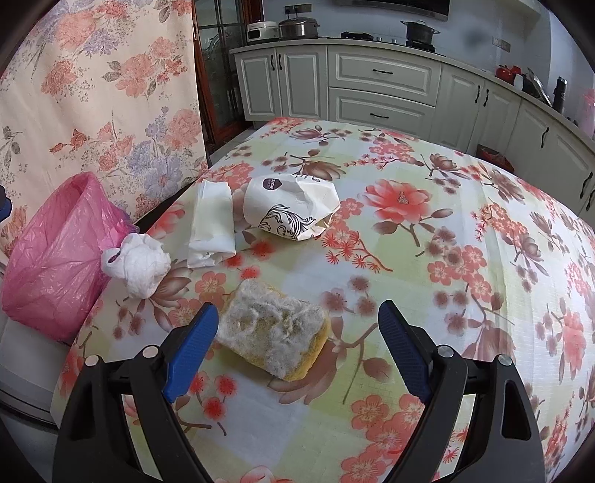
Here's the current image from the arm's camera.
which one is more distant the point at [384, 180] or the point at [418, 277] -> the point at [384, 180]
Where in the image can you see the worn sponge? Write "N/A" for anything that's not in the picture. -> [273, 336]
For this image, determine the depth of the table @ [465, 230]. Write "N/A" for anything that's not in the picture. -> 19.5 cm
